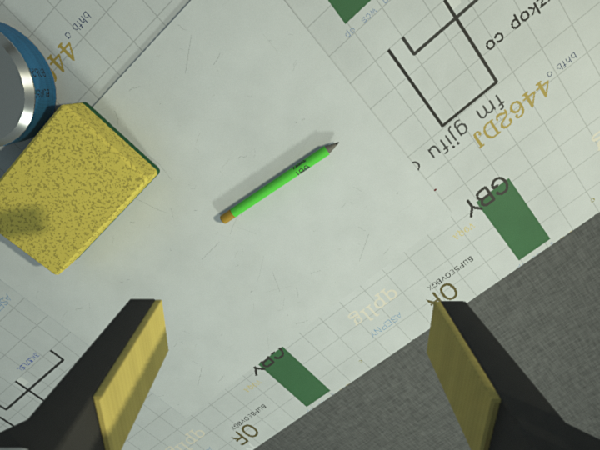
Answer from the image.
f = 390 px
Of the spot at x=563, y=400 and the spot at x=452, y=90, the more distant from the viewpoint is the spot at x=563, y=400.
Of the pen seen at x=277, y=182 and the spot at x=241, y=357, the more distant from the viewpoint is the spot at x=241, y=357.
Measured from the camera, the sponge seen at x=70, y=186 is 284 mm away.
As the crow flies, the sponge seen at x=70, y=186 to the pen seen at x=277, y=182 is 151 mm.
